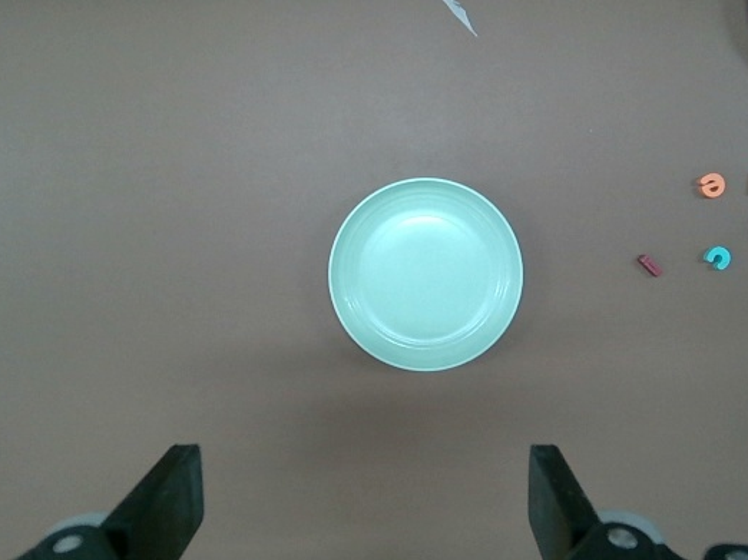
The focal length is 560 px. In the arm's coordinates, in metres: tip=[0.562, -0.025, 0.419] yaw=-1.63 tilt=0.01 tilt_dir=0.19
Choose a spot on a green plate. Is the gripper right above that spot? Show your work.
Green plate: at (427, 275)
Going straight down, the gripper lands at: (393, 274)
Error right in the picture: about 0.036 m
Error up in the picture: about -0.003 m
Picture right, in the arm's axes = (cos(yaw), sin(yaw)) = (cos(-1.63), sin(-1.63)) = (-0.059, -0.998)
Picture up, in the arm's axes = (-sin(yaw), cos(yaw)) = (0.998, -0.059)
Move = error right * picture right + error up * picture up = 0.036 * (-0.059, -0.998) + (-0.003) * (0.998, -0.059) = (-0.005, -0.036) m
New position = tip + move = (0.562, -0.025) + (-0.005, -0.036) = (0.557, -0.061) m
Length of the move = sqrt((-0.005)^2 + (-0.036)^2) = 0.036 m
Lined up (within 0.02 m)? 0.036 >= 0.02, so no
